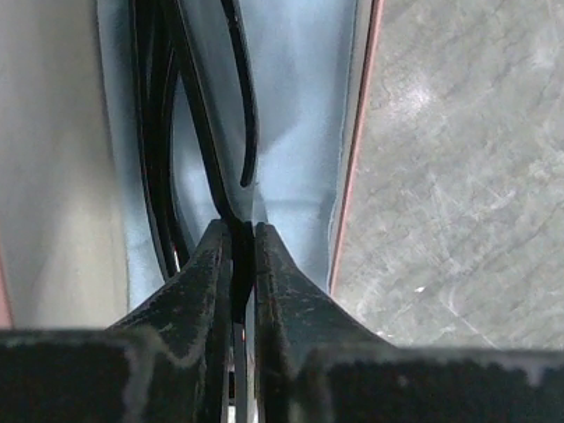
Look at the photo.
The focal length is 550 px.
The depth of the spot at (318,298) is 10 cm.
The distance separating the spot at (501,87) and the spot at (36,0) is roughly 13 cm.
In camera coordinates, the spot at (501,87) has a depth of 16 cm.
